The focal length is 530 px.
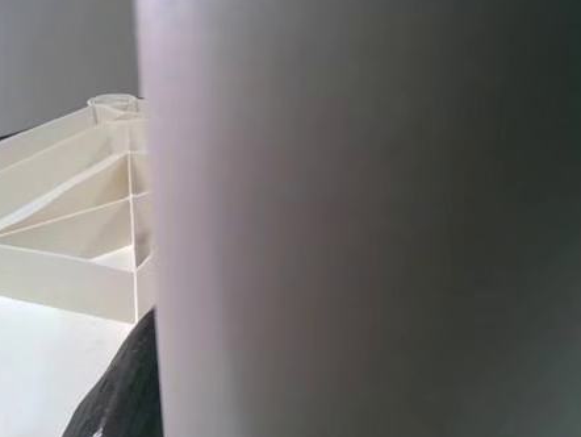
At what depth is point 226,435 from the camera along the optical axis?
6.2 cm

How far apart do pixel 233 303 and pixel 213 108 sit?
0.071 feet

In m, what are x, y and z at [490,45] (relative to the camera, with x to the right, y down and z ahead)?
(0.018, -0.016, 0.050)

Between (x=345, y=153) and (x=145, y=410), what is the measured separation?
0.137 ft

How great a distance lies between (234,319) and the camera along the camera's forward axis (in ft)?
0.20

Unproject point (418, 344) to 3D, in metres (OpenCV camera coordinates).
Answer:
(0.014, 0.013, 0.056)

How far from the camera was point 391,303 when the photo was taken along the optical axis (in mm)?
55

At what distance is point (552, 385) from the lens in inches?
2.40

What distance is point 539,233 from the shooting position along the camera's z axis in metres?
0.05

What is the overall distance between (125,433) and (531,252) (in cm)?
5.2

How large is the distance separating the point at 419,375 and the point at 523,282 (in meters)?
0.01

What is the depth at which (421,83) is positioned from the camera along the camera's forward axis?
51mm

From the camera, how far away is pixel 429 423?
0.195 ft

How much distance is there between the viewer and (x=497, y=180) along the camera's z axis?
53 mm

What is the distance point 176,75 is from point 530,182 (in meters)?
0.04

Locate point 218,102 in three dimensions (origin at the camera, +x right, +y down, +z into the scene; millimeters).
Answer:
(-7, -12, 53)

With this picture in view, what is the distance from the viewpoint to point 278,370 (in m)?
0.06
